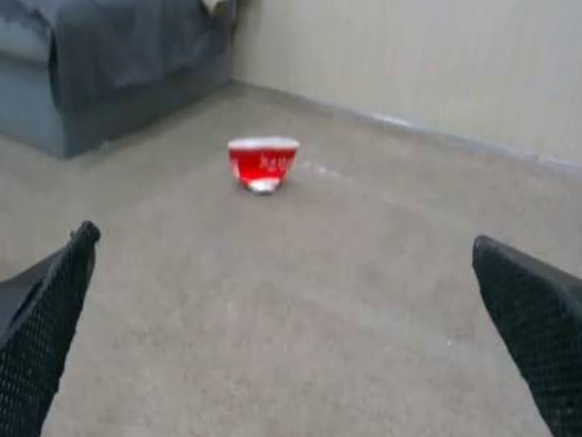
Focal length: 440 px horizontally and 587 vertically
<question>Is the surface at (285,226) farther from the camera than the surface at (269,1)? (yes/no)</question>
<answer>No.</answer>
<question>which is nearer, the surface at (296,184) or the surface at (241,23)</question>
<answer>surface at (296,184)</answer>
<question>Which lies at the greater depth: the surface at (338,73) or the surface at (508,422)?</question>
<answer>surface at (338,73)</answer>
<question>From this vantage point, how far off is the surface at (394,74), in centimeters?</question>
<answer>143</answer>
